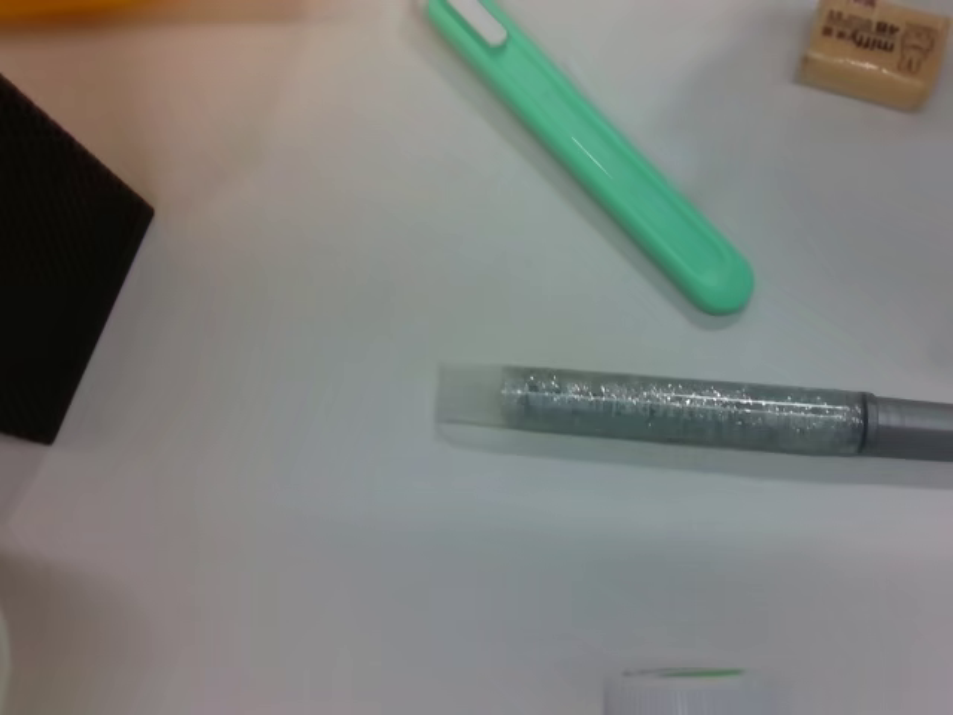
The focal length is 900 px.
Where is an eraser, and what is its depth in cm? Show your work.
Pixel: (871, 52)
Endpoints: (810, 33), (941, 68)
Size in pixels = sqrt((941 - 810)^2 + (68 - 33)^2) = 136 px
Real size: about 3.2 cm
Depth = focal length * real size / size in pixels = 900 * 3.2 / 136 = 21.2 cm
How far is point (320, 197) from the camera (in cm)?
25.2
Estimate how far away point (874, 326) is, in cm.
22.3
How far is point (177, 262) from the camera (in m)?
0.253
